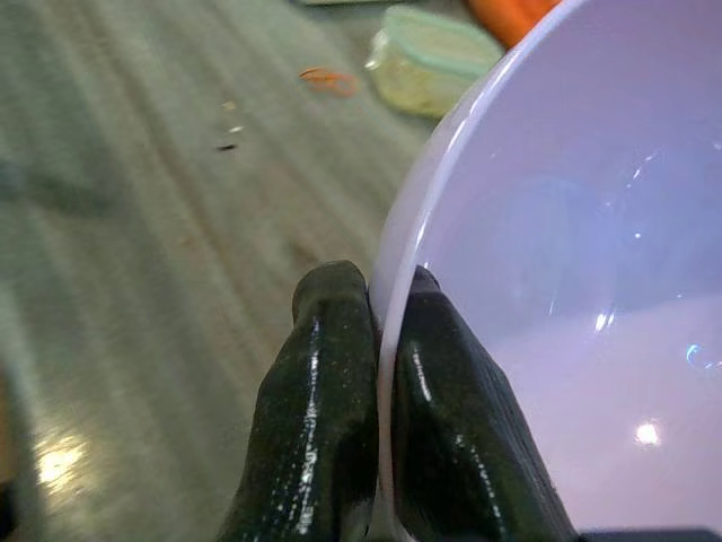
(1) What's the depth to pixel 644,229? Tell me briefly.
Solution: Around 13.7 cm.
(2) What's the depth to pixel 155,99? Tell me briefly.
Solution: Around 24.3 cm.
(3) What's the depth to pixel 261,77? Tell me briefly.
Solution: Around 28.2 cm.
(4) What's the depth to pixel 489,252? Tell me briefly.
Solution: Around 11.6 cm.
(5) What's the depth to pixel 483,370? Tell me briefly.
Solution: Around 6.2 cm.
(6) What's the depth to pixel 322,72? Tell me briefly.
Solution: Around 30.4 cm.
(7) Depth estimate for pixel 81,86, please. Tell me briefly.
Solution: Close to 23.4 cm.
